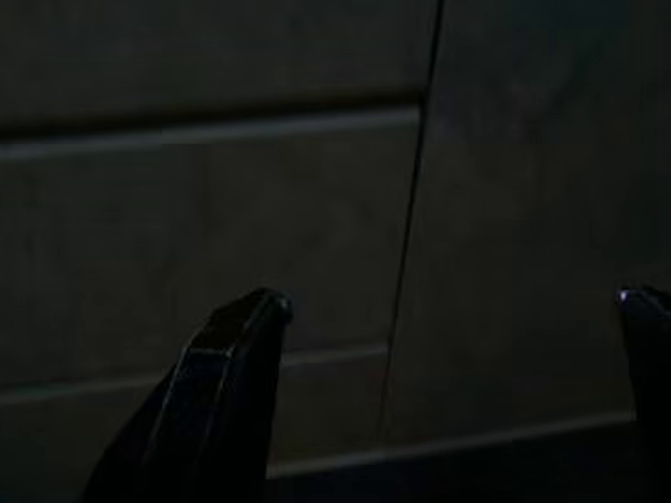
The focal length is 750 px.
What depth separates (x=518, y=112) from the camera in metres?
0.345

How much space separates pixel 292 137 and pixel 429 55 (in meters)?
0.073

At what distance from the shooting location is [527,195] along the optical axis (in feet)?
1.325

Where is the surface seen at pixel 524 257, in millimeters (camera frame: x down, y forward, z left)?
(3, 457, -119)

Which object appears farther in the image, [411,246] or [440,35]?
[411,246]

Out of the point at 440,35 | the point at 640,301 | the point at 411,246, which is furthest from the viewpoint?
the point at 411,246

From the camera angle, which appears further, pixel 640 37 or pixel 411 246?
pixel 411 246

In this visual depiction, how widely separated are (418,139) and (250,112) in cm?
8.3

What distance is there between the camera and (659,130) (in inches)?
14.63

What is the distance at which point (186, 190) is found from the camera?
1.184ft

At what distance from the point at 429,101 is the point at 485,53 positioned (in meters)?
0.034

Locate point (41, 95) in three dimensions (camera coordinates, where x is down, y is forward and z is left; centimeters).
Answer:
(-6.3, 30.4, 11.7)

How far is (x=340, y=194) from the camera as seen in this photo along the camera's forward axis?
379 mm

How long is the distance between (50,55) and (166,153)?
6.8cm

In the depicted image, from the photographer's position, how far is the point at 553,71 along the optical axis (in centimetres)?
32.6

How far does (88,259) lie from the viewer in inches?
15.71

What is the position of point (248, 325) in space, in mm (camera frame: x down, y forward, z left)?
(9, 92, 10)

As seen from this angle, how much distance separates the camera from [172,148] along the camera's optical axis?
336 mm

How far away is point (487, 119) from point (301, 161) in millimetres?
91

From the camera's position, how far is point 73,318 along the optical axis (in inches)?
17.43

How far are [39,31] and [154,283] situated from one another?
0.571ft

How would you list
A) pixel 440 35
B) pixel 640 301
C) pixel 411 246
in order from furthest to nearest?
pixel 411 246 → pixel 440 35 → pixel 640 301
